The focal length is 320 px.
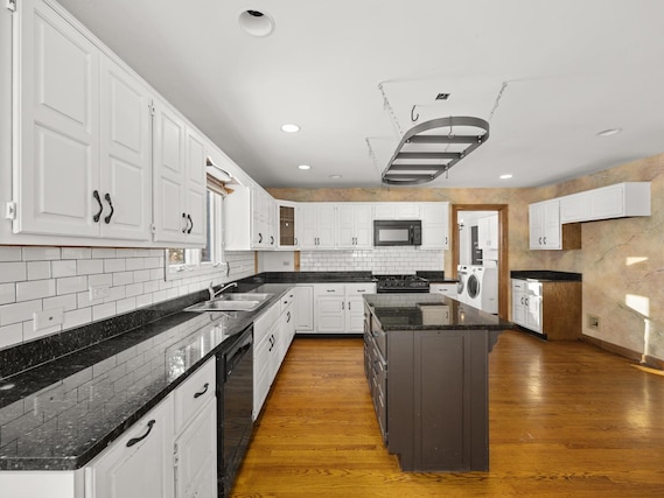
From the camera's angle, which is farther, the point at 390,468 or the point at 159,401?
the point at 390,468

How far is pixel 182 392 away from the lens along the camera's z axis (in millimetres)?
1293

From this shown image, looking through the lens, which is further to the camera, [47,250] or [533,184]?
[533,184]

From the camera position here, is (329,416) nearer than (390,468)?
No

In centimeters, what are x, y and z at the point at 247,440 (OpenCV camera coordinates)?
(-58, 134, 222)

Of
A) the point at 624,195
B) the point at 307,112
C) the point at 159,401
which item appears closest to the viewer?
the point at 159,401

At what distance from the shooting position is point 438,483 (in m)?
1.92

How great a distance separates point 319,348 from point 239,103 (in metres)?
3.32

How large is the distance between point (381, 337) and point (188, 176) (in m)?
1.69

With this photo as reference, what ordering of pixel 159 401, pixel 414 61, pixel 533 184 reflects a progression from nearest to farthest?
1. pixel 159 401
2. pixel 414 61
3. pixel 533 184

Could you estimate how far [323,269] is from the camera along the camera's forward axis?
5552mm

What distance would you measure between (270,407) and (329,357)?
4.61 feet

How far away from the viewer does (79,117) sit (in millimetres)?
1201

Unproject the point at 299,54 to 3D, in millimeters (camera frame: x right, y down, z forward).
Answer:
(-185, -1107, 1808)

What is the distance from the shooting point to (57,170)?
1.10 metres

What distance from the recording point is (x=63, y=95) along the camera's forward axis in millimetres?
1127

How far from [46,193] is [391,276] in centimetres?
491

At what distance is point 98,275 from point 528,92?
299 centimetres

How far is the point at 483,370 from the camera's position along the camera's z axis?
1958mm

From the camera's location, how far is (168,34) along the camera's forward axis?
1646 mm

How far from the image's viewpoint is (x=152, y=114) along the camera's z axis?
1667 mm

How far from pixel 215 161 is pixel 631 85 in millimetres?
3031

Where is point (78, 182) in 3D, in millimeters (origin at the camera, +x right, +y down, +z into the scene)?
(-947, -248, 1195)
